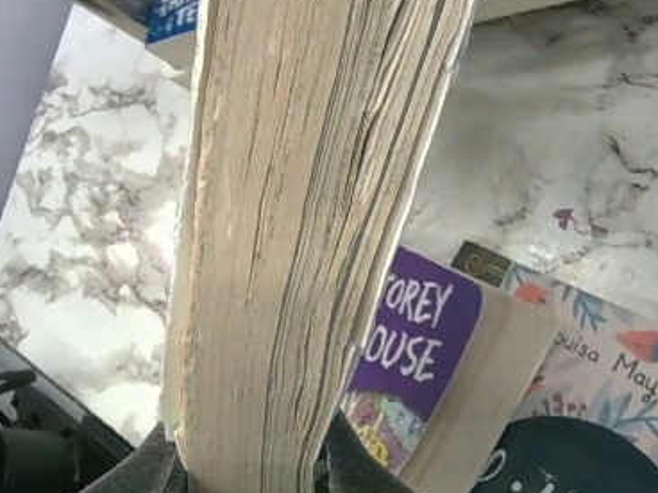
Find out if the point at (161,225) is farther than 300 millimeters from the camera
=> yes
distance from camera to the point at (388,318)? Tell me briefly.
=> It's roughly 292 millimeters from the lens.
If I'm looking through this camera, how far away is the point at (304,299)? Tell me briefly.
=> About 92 millimeters from the camera.
How far from the camera would you say the point at (292,233) is? Tell me briefly.
=> Somewhere near 90 millimeters.
